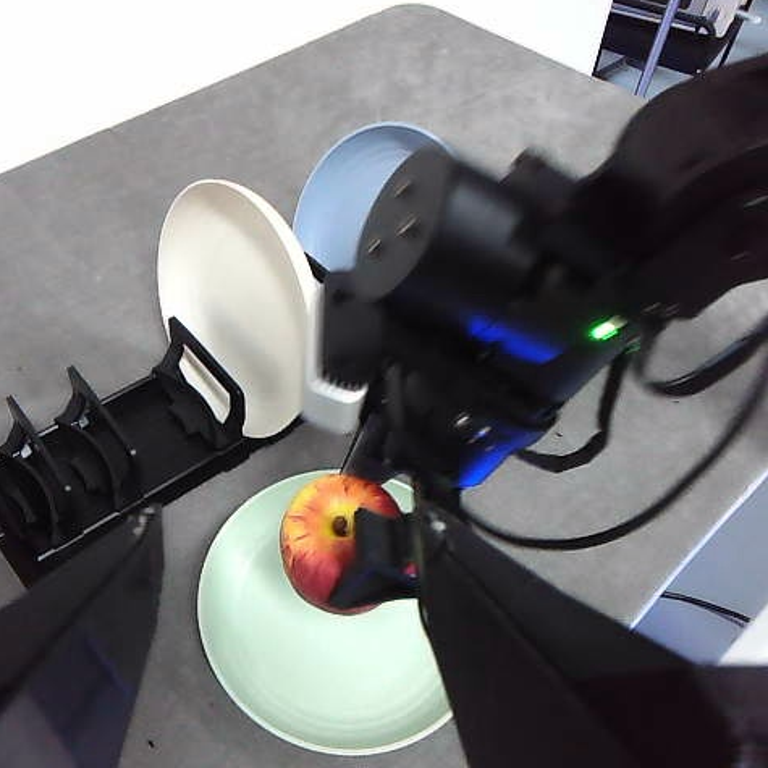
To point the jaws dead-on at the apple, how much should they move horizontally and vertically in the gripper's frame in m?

0.01 m right, then 0.14 m down

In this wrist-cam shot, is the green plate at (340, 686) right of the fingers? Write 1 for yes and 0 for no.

1

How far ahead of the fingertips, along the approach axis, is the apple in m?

0.20 m

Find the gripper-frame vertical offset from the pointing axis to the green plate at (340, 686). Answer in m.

0.28 m down

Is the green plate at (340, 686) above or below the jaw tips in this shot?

below

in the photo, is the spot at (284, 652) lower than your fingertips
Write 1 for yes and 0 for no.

1

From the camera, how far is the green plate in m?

0.48 m

